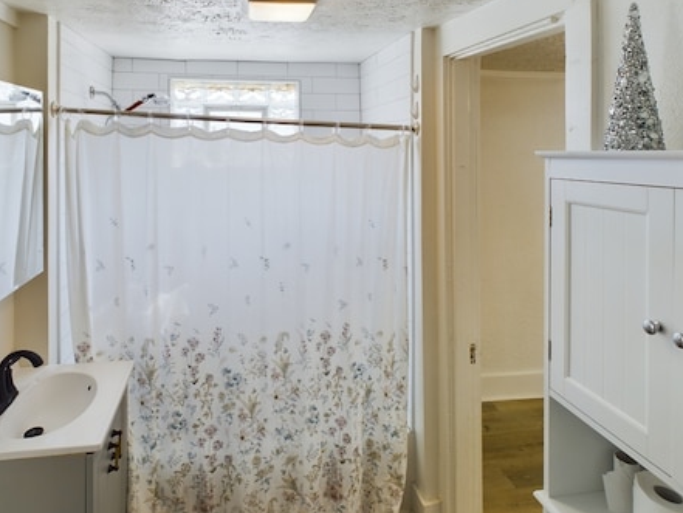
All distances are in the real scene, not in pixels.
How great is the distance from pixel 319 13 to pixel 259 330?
4.21ft

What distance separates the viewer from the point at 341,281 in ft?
7.75

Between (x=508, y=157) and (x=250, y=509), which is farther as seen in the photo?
(x=508, y=157)

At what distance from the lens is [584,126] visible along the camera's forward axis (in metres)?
1.60

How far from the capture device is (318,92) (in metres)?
3.26

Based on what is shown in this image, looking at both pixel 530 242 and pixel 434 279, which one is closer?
pixel 434 279

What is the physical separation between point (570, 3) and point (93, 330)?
199 centimetres

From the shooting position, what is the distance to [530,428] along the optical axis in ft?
11.9

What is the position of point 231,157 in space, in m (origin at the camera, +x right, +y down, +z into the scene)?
(-0.45, -0.40, 2.18)

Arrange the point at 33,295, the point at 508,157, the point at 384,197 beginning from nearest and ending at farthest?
the point at 33,295 → the point at 384,197 → the point at 508,157

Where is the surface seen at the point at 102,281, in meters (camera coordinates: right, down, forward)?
(-0.95, 0.10, 2.08)

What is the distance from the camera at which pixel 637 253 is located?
1.11 metres

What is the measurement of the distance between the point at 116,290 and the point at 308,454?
1.07 m

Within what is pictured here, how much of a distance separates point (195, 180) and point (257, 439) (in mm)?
1111

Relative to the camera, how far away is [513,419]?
12.4 ft

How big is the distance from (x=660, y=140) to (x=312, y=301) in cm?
144

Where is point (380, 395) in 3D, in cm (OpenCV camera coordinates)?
(17, 62, 245)

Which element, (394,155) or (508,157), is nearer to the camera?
(394,155)

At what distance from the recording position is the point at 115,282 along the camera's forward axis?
2091mm

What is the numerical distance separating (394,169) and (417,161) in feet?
0.35

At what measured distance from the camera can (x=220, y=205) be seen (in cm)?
218

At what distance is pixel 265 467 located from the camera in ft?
7.54

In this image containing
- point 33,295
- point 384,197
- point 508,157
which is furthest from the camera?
point 508,157
